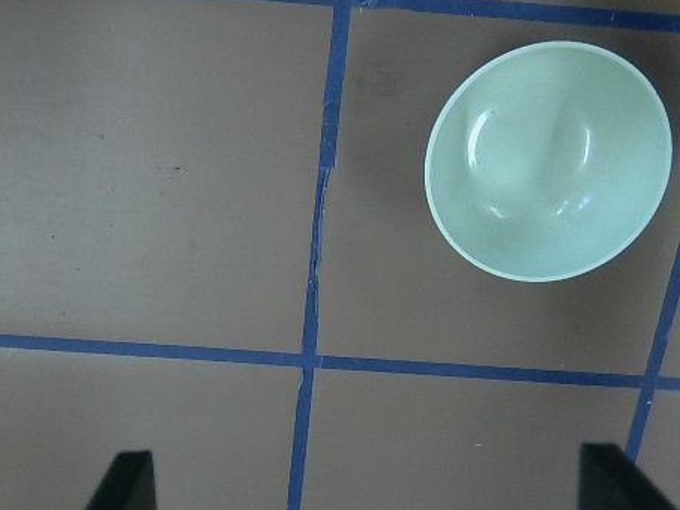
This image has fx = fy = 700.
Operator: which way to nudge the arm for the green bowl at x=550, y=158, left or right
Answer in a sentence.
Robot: To center on the green bowl at x=550, y=158, the arm must translate right.
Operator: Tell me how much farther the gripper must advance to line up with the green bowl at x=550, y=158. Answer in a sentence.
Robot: Depth-wise, along the approach, the green bowl at x=550, y=158 lies in front of the fingers by 0.28 meters.
